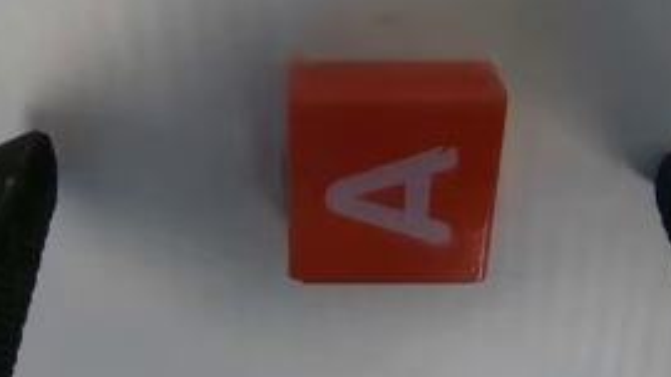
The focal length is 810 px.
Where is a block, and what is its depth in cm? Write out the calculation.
Location: (393, 172)
Edge pixels: (396, 63), (396, 281)
Size in the image = 281 - 63 = 218 px
Actual size ≈ 3.1 cm
Distance from the camera = focal length × actual size / size in the image = 810 × 3.1 / 218 = 11.5 cm
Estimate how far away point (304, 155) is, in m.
0.107
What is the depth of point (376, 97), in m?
0.105
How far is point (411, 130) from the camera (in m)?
0.105
